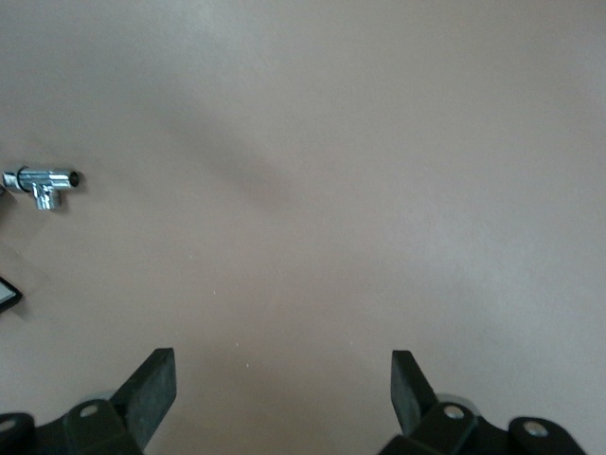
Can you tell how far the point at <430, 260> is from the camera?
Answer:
The distance from the camera to the point at <430, 260> comes out to 350 mm.
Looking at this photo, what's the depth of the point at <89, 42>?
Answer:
The estimated depth of the point at <89, 42> from the camera is 320 mm.
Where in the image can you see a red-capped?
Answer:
I don't see the red-capped anywhere in the frame.
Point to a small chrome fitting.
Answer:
<43, 184>
